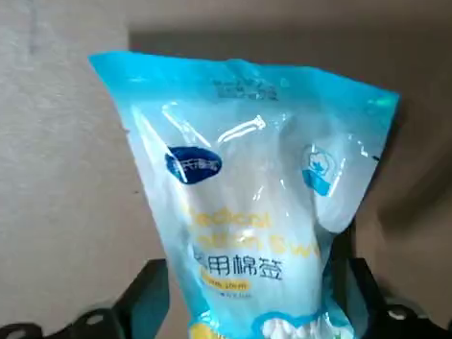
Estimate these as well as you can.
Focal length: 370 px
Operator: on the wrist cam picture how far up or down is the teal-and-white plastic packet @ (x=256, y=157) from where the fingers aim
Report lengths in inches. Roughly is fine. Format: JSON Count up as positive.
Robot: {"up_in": 2}
